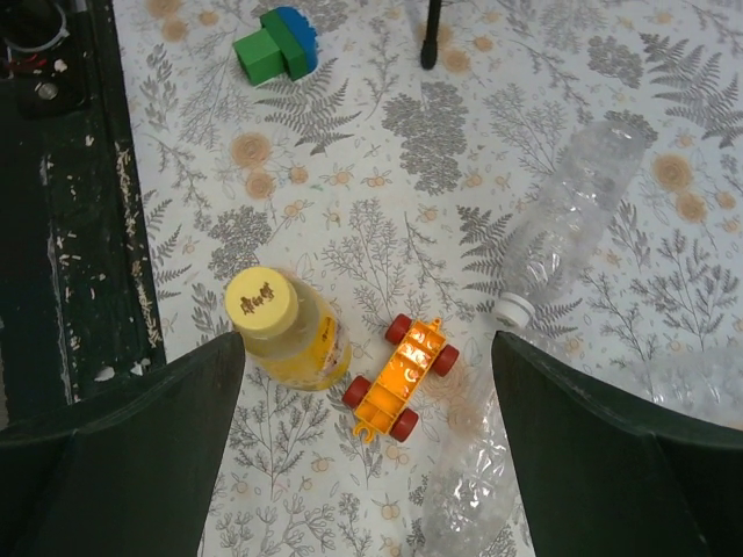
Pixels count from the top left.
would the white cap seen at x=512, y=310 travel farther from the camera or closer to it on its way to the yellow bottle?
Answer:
Closer
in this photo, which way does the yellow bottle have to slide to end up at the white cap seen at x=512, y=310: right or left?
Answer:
Right
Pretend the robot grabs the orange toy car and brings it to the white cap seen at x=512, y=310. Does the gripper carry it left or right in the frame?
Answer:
Right
